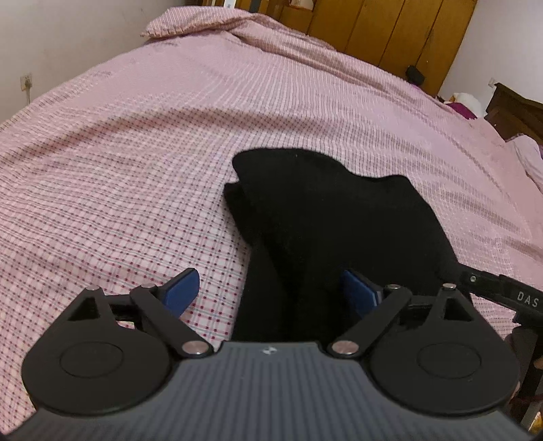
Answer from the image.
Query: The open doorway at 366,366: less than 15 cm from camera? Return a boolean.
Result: I can't find the open doorway in this picture.
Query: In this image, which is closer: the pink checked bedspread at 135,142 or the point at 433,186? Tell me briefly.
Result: The pink checked bedspread at 135,142 sits closer.
